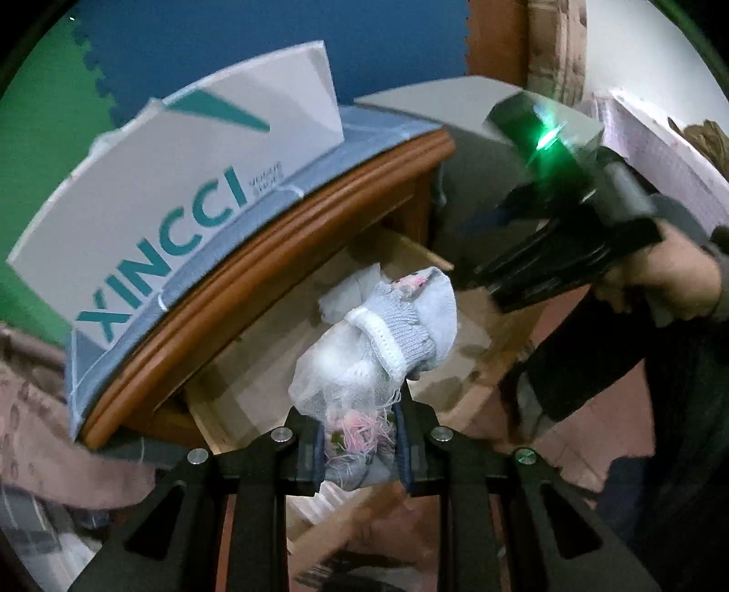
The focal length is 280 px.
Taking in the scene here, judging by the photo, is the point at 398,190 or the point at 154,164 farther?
the point at 398,190

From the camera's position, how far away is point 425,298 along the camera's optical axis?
11.8 cm

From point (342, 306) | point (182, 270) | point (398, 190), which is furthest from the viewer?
point (342, 306)

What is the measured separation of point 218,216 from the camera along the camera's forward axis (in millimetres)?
174

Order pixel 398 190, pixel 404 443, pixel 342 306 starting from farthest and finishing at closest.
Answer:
pixel 342 306, pixel 398 190, pixel 404 443

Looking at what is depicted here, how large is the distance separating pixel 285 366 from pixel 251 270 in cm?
22.2

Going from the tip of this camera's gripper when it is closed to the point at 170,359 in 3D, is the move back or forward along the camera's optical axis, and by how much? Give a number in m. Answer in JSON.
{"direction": "forward", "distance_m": 0.022}

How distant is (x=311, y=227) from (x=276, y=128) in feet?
0.272

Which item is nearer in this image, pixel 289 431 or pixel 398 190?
pixel 289 431

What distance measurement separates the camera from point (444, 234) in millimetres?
515

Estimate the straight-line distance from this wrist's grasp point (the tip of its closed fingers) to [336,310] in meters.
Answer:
0.235

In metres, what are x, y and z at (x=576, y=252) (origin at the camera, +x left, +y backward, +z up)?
(-0.117, -0.118, 0.032)

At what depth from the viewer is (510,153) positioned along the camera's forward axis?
0.287m

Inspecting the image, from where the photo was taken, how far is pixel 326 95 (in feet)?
0.606

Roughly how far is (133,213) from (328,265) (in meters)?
0.336

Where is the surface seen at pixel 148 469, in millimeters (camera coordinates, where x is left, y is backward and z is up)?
(224, -193, -167)

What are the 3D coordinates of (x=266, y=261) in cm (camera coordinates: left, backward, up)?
(6.4, -17.9, 3.2)

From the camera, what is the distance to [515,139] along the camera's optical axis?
0.102 m

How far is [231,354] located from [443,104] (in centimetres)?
54.6

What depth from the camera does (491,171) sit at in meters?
0.334

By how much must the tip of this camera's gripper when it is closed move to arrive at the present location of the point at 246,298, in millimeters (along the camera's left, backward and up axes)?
(77, -46, 43)

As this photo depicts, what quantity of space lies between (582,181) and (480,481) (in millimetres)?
139

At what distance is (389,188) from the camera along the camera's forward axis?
21.7cm

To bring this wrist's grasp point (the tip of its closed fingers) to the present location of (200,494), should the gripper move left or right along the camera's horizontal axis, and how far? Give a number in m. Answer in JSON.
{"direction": "left", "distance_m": 0.040}

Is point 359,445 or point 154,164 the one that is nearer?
point 359,445

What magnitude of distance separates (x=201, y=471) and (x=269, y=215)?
0.172m

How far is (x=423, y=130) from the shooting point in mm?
234
